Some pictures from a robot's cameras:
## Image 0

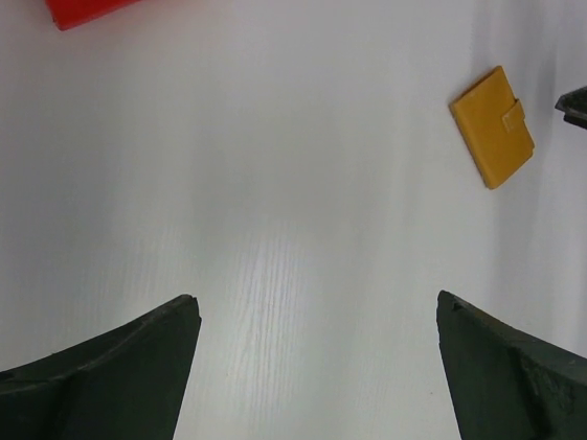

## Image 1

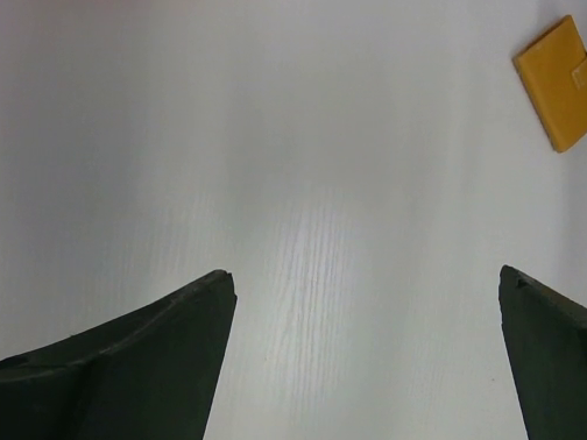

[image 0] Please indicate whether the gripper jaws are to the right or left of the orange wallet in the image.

left

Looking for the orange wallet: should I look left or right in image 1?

right

